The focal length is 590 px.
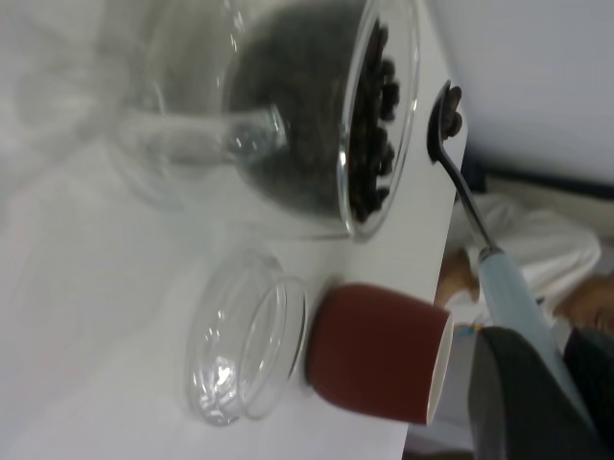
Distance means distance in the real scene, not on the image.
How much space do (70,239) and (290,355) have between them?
0.217 metres

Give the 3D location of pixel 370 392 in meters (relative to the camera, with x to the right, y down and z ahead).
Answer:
(0.037, 0.102, 0.385)

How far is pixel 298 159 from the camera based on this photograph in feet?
0.571

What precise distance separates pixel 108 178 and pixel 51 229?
27 mm

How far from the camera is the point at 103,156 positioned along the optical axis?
0.621 ft

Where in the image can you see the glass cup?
[288, 115]

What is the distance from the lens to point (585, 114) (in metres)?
0.807

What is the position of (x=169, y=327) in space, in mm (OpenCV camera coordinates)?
(-60, 38, 244)

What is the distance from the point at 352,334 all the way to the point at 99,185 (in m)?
0.236

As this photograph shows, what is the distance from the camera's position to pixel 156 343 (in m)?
0.238

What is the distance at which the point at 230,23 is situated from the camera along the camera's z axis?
241 mm

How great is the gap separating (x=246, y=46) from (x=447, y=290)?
0.915 meters

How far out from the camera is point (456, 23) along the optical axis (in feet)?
2.023

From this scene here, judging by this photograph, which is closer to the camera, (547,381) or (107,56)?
(547,381)

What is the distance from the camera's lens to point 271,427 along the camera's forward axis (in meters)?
0.374

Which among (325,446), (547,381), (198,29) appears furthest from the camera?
(325,446)

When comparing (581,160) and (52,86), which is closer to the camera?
(52,86)

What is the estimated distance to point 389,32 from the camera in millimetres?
212
